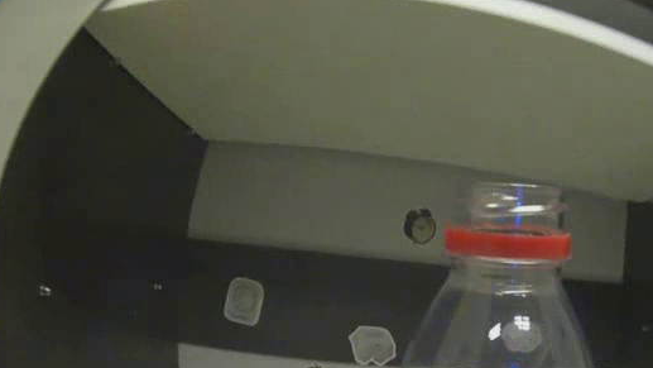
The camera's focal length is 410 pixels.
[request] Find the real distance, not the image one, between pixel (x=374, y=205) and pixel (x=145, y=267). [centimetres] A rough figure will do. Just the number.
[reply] 23
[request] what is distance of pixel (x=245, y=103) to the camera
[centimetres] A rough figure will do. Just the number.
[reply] 32
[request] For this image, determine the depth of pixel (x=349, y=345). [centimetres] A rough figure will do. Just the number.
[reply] 37
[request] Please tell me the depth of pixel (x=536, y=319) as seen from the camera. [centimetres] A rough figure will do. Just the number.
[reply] 7
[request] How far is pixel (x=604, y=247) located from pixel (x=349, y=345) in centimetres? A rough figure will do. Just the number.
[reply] 32
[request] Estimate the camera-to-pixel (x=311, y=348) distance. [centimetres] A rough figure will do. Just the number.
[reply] 37
